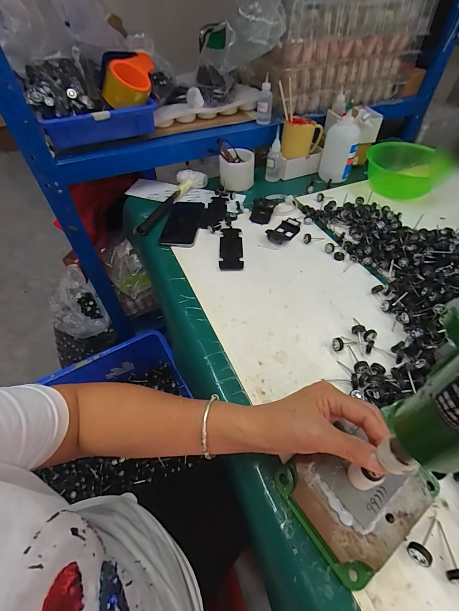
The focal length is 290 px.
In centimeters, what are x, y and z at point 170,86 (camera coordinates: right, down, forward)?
(-15.3, -57.0, 75.1)

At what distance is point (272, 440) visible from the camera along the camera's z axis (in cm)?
27.1

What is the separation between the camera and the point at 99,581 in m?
0.220

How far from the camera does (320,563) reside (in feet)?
0.934

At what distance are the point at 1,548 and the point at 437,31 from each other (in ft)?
4.296

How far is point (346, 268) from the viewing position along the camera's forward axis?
0.558 meters

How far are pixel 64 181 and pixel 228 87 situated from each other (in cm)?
48.2

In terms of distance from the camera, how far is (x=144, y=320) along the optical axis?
1.116 meters

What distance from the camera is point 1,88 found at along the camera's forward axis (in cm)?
51.8

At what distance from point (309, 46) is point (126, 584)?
1.015 metres

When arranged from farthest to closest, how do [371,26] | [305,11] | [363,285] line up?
[371,26] → [305,11] → [363,285]

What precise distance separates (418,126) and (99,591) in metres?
1.382

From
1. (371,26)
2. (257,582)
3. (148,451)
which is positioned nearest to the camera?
(148,451)

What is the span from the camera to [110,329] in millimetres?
1191

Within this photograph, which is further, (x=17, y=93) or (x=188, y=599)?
(x=17, y=93)

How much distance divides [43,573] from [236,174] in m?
0.746

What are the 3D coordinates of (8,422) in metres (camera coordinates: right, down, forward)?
(-0.180, 0.096, 0.240)

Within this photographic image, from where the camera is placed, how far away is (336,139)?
71.5 centimetres

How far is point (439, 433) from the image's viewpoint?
6.73 inches

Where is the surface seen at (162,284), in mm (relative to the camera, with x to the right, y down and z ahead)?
(-126, -40, 543)

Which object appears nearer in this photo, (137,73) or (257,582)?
(137,73)

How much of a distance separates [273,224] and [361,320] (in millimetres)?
291

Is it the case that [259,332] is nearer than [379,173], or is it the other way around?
[259,332]
